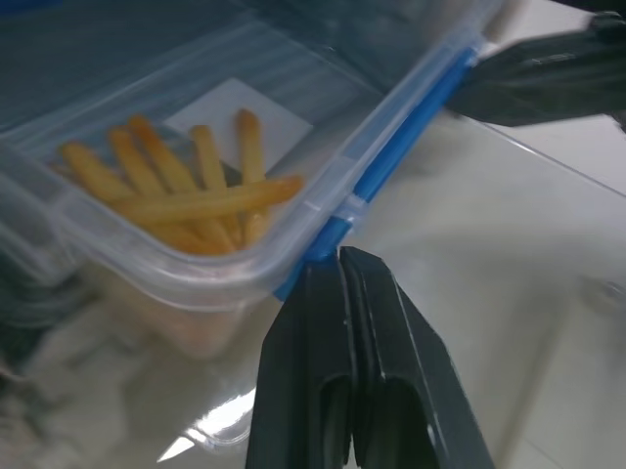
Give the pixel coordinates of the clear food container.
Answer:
(196, 186)

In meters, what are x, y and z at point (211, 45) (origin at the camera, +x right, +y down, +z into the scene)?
(-0.054, -0.103, 0.206)

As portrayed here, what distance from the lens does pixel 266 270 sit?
0.261 ft

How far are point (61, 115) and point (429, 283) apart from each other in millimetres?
178

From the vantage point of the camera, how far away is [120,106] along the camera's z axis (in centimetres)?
17.3

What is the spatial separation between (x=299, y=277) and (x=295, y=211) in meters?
0.02

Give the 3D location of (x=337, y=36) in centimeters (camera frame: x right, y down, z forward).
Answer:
(1.5, -11.8, 22.6)

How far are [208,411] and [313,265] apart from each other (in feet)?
0.23

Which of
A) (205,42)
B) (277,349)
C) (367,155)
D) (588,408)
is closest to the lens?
(277,349)

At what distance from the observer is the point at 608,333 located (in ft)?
0.54

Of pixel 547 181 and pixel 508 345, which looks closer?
pixel 508 345

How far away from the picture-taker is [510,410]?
0.14 metres

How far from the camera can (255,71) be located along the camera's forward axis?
20.0 centimetres

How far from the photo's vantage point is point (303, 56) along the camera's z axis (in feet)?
0.71

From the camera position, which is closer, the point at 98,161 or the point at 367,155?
the point at 367,155

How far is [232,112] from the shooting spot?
17.9 centimetres

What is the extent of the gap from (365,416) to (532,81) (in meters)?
0.13

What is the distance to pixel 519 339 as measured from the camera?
0.16m
